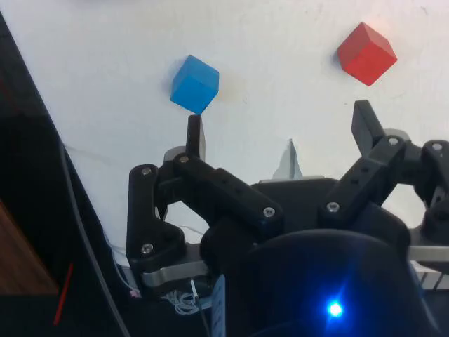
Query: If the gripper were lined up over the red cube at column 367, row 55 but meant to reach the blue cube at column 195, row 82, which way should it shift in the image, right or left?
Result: Left.
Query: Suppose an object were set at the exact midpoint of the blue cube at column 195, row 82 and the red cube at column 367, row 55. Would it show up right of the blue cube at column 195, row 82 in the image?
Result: Yes.
